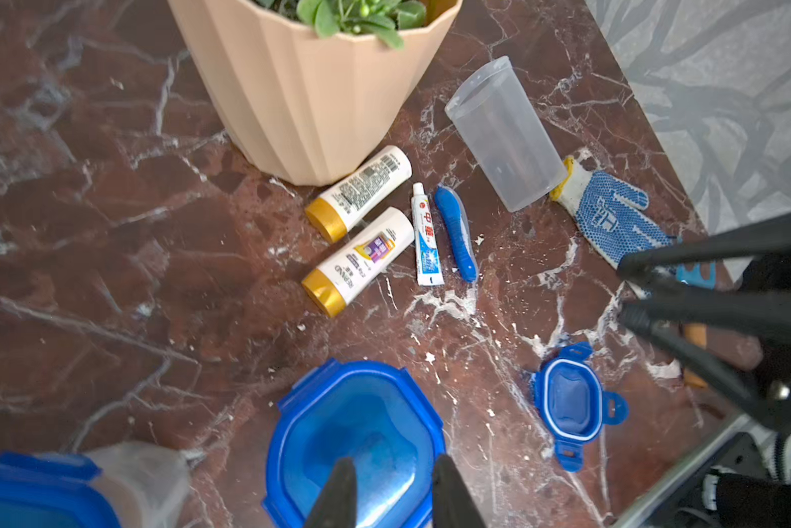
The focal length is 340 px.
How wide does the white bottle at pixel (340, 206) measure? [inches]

1.5 in.

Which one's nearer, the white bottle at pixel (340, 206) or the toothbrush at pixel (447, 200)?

The white bottle.

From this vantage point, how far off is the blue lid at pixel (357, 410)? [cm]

16.3 cm.

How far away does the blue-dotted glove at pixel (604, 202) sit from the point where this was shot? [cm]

46.8 cm.

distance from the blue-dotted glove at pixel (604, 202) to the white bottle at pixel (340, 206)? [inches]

14.8 in.

